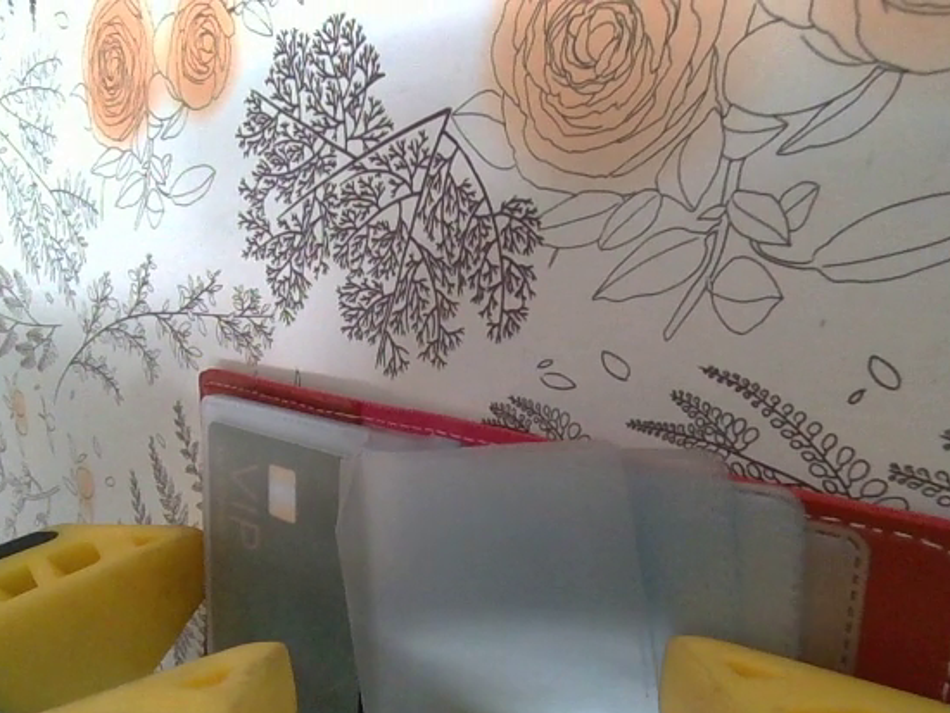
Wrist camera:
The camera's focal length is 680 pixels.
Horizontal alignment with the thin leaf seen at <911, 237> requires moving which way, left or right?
right

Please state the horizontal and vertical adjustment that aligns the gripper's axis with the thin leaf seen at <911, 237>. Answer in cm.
right: 4.9 / up: 5.8

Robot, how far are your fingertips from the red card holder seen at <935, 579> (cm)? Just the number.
5.7

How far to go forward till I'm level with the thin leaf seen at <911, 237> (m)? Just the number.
0.007

